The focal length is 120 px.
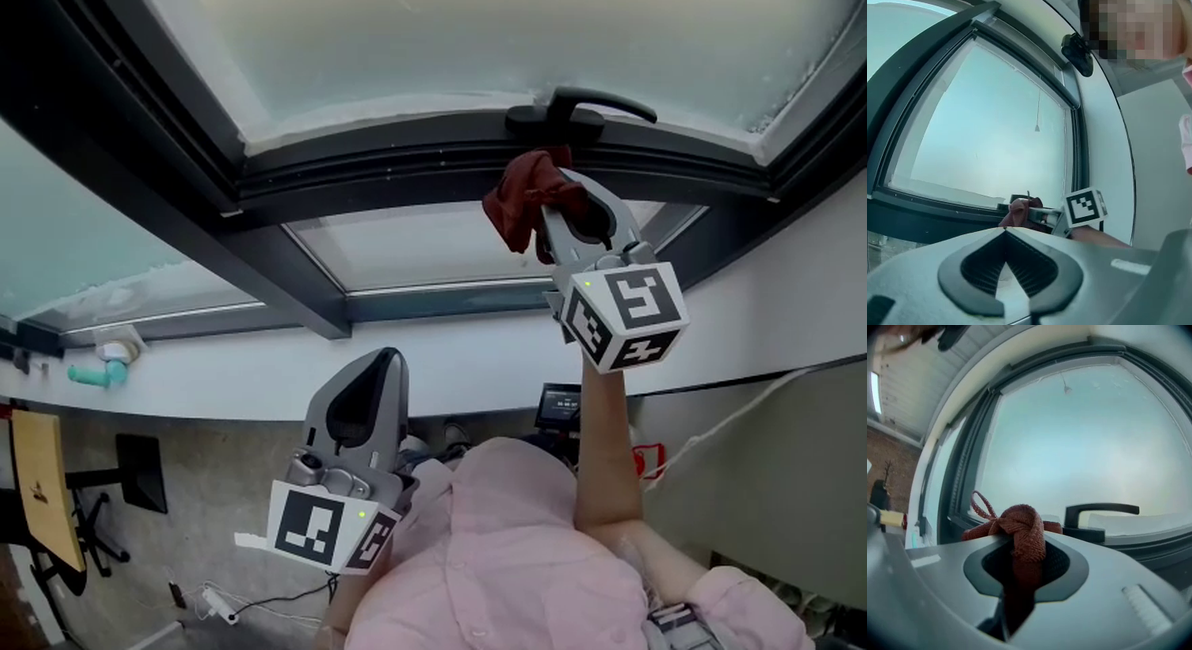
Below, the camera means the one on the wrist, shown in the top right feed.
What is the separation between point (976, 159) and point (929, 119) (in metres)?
0.20

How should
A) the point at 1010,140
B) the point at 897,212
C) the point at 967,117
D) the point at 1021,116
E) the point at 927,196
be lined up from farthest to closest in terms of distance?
1. the point at 1021,116
2. the point at 1010,140
3. the point at 967,117
4. the point at 927,196
5. the point at 897,212

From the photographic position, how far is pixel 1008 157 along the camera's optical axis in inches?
17.81

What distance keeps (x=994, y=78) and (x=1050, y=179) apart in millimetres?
562

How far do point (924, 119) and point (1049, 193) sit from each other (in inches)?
23.94

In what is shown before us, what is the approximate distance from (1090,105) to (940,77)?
0.94 m

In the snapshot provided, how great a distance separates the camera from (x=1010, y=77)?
0.56 metres

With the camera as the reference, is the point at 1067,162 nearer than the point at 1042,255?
No

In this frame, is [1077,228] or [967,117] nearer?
[1077,228]

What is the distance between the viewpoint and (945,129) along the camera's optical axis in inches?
12.01

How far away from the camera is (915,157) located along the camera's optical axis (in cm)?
23.3

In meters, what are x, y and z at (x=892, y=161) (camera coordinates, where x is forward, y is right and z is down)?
(0.166, -0.313, -0.009)

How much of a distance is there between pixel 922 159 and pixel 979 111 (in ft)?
0.86

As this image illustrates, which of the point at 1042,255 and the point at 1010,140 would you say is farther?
the point at 1010,140

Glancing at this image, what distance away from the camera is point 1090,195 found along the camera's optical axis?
0.702ft

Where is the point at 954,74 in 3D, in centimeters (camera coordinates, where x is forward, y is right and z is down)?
(34.4, -26.7, -34.9)

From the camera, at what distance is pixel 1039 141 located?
0.60 metres

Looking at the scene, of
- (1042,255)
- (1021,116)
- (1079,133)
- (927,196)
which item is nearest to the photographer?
(1042,255)

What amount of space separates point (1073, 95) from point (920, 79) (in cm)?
104.0

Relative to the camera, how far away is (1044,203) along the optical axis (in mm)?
563

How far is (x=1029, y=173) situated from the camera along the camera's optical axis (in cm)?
52.2

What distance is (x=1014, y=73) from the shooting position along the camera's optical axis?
0.58 m

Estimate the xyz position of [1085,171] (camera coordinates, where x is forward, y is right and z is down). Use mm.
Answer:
(704, 330, 50)
